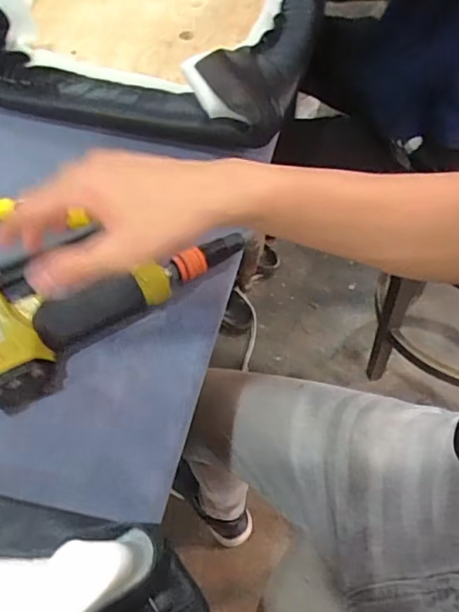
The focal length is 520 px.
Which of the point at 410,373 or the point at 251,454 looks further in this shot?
the point at 410,373

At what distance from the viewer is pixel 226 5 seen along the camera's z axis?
2.274 feet

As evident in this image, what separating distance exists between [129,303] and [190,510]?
2.461ft

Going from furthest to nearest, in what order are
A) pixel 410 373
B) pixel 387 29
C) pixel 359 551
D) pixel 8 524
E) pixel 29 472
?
pixel 410 373 > pixel 387 29 > pixel 359 551 > pixel 29 472 > pixel 8 524

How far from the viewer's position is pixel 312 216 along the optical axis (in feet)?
1.13

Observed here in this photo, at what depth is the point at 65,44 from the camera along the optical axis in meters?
0.66

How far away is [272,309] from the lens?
4.727 ft

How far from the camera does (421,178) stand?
1.227ft

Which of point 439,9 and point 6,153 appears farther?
point 439,9

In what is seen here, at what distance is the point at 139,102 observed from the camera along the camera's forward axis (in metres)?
0.60

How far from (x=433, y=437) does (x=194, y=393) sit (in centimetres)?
23.5

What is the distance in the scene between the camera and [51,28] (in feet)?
2.18

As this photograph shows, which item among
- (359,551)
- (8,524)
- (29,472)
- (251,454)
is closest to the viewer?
(8,524)

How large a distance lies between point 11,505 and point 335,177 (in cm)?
30.7

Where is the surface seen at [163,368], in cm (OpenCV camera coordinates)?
(-5.6, 5.3, 44.2)

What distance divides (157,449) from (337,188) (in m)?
0.24

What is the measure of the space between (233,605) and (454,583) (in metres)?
0.77

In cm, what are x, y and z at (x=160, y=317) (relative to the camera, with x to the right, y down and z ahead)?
(-6.2, 1.0, 46.6)

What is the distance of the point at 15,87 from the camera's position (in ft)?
2.08

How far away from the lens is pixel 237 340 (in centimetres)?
138.1

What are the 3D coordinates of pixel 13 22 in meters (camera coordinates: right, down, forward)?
(-0.255, -0.335, 0.600)

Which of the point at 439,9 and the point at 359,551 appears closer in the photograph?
the point at 359,551

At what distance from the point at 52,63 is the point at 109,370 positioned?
0.42 m
